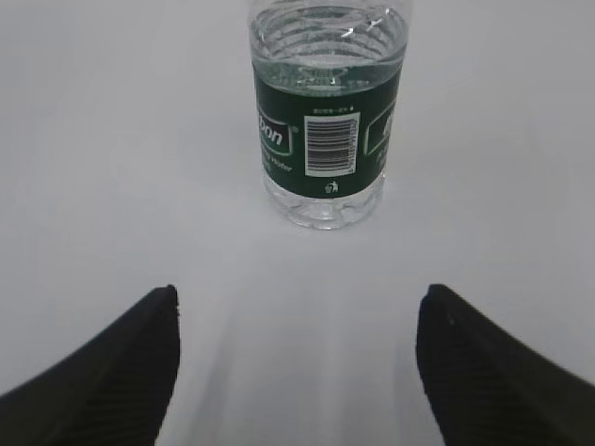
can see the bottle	yes
